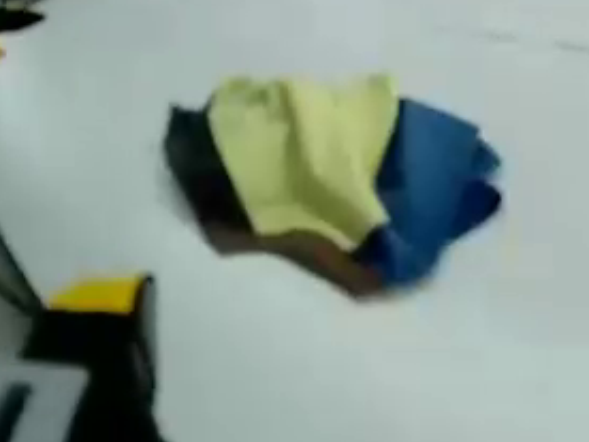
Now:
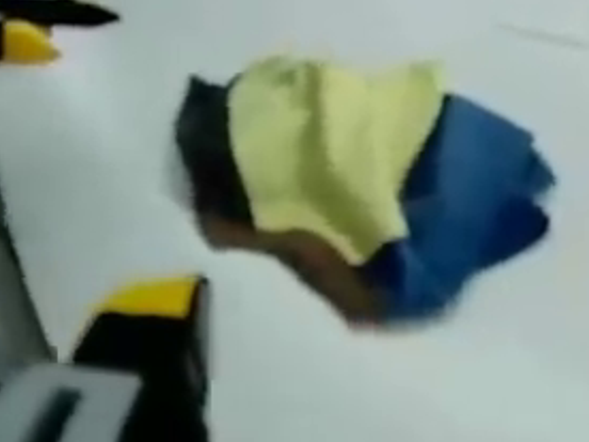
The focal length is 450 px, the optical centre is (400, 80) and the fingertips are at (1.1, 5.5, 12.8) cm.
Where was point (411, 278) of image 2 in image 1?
[399, 255]
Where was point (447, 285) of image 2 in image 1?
[427, 257]
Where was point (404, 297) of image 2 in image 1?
[395, 272]
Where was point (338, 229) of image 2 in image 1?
[329, 224]
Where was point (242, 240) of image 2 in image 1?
[245, 244]
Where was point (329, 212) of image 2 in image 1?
[319, 211]
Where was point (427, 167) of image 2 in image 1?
[394, 164]
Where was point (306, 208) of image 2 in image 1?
[298, 210]
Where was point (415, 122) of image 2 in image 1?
[378, 128]
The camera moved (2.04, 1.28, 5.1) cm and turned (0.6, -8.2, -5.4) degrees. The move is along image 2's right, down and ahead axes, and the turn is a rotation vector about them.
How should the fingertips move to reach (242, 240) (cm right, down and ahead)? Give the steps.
In image 1: (245, 244)
Lens distortion: noticeable, but triangulation still works here
Corrected for the turn = (245, 244) rotated by (-0.6, 8.2, 5.4) degrees = (299, 231)
Parallax in x = 299 − 242 = 57 px
Pixels from centre = 299 − 400 = -101 px
Depth = (focal length × move right − pixels from centre × move ahead) / parallax = (450 × 2.04 − (-101) × 5.1) / 57 = (918 − (-515.1)) / 57 = 1433.1 / 57 = 25.1 cm
Right of the camera ≈ -9.7 cm
Down from the camera ≈ 9.8 cm
From the fingertips = (right, down, depth) − fingertips = (-9.7, 9.8, 25.1) − (1.1, 5.5, 12.8) = (-10.8, 4.3, 12.3) cm
Is that point where the fingertips would close? no
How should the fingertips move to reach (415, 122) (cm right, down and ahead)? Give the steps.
In image 1: (378, 128)
Lens distortion: small
Corrected for the turn = (378, 128) rotated by (-0.6, 8.2, 5.4) degrees = (438, 134)
Parallax in x = 438 − 415 = 23 px
Pixels from centre = 438 − 400 = 38 px
Depth = (focal length × move right − pixels from centre × move ahead) / parallax = (450 × 2.04 − 38 × 5.1) / 23 = (918 − 193.8) / 23 = 724.2 / 23 = 31.5 cm
Right of the camera = (x − centre x) × depth / focal length = (415 − 400) × 31.5 / 450 = 1.1 cm
Down from the camera = (y − centre y) × depth / focal length = (122 − 80) × 31.5 / 450 = 2.9 cm
From the fingertips = (right, down, depth) − fingertips = (1.1, 2.9, 31.5) − (1.1, 5.5, 12.8) = (0.0, -2.6, 18.7) cm
Is that point where the fingertips would close? no
